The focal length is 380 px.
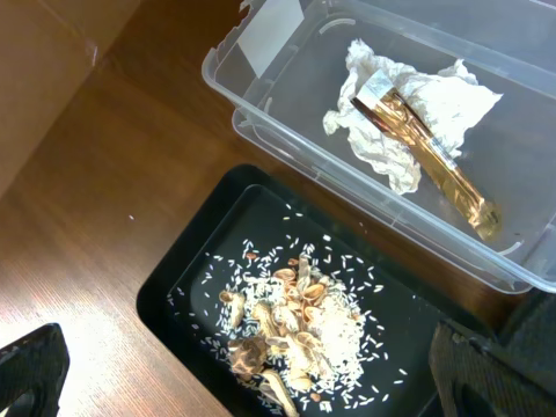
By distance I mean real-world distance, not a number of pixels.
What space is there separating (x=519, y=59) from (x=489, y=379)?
37.2 centimetres

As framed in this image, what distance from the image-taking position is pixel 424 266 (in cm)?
34.7

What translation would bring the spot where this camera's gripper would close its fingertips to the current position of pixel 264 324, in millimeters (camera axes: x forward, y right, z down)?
(262, -6, 77)

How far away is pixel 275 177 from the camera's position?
0.382 metres

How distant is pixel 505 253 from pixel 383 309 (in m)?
0.112

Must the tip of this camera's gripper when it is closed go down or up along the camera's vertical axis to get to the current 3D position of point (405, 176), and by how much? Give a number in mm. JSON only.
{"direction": "up", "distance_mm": 63}

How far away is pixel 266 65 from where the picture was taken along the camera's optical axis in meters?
0.399

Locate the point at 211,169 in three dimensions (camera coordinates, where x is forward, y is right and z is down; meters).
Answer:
(0.425, -0.076, -0.044)

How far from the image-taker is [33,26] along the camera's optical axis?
0.417 meters

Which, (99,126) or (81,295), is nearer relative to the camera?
(81,295)

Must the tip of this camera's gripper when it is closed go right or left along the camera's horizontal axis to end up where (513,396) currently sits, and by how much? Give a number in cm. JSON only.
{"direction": "right", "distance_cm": 5.0}

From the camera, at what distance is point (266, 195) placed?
1.305 feet

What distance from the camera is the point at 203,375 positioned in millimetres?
346

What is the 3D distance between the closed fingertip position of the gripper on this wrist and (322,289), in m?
0.269

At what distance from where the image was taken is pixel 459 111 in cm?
33.5

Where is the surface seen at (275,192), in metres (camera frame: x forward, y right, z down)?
(0.395, -0.004, -0.016)

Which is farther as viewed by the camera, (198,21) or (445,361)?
(198,21)

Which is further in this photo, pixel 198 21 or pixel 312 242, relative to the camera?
pixel 198 21

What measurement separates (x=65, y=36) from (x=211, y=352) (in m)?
0.424

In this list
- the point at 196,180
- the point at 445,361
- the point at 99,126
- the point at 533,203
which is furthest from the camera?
the point at 99,126

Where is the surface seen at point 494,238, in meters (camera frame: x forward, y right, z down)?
(0.333, 0.184, 0.025)

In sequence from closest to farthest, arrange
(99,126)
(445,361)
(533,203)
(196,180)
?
(445,361) → (533,203) → (196,180) → (99,126)

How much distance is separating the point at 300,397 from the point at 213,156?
26.4 cm

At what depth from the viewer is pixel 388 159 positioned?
35.8cm

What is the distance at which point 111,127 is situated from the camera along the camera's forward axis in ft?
1.557

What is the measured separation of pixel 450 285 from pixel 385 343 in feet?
0.251
